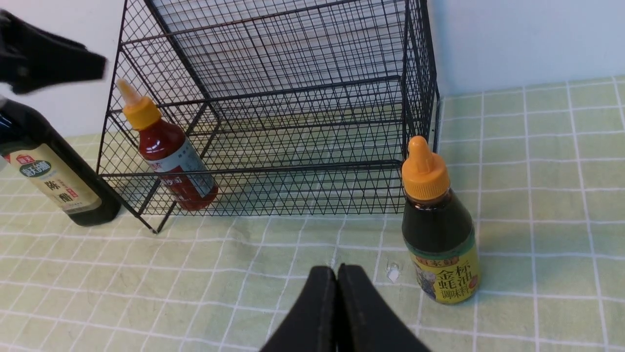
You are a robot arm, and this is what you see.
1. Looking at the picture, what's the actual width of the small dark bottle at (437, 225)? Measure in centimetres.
Around 5.0 cm
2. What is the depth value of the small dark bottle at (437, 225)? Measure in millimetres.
Around 320 mm
